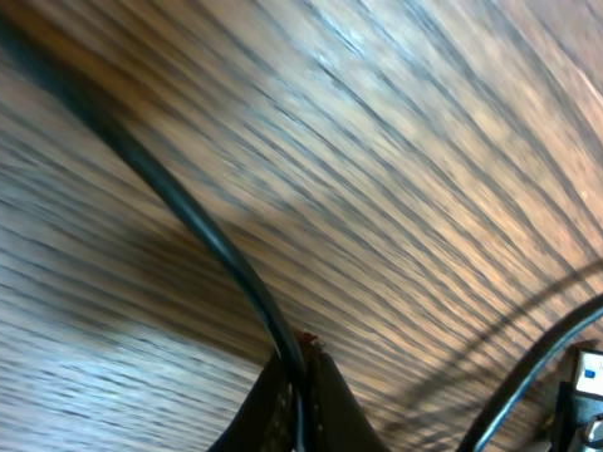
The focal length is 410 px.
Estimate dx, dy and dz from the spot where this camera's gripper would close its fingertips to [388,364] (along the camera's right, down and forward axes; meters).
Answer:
(0.023, 0.002, 0.010)

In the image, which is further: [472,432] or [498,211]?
[472,432]

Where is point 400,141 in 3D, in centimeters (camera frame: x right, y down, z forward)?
(1.9, -1.6, 7.9)

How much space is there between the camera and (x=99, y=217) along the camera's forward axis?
7.2 cm

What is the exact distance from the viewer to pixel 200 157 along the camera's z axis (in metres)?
0.071

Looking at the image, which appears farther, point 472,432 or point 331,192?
point 472,432

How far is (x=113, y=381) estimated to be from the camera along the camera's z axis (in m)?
0.087

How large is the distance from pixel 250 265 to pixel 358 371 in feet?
0.142

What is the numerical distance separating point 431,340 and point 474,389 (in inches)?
1.11

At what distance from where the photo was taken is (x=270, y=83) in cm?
6.9

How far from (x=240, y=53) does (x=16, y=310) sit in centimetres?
6.2

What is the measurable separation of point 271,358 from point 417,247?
0.131 ft

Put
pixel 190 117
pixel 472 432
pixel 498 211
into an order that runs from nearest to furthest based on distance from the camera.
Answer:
pixel 190 117 → pixel 498 211 → pixel 472 432

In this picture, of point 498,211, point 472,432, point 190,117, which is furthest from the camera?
point 472,432

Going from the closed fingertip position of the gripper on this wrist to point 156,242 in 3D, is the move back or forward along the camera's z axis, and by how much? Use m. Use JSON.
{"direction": "back", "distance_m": 0.019}

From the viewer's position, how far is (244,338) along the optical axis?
90 millimetres

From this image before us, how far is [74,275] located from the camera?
0.075 metres

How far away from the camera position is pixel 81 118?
0.064 metres

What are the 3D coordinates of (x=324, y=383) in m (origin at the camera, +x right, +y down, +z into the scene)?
(0.004, 0.029, 0.074)

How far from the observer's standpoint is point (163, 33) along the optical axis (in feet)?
0.203

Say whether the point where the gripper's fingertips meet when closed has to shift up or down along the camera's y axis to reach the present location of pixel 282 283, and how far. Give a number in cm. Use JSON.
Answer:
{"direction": "up", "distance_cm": 2.2}

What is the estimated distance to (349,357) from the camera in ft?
0.329

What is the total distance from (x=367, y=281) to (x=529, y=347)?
0.060 metres

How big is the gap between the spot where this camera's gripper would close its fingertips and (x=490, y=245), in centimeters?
5.3

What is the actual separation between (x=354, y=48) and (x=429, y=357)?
0.079m

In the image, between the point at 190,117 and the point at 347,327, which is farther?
the point at 347,327

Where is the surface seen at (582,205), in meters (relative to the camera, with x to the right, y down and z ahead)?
(0.067, -0.005, 0.096)
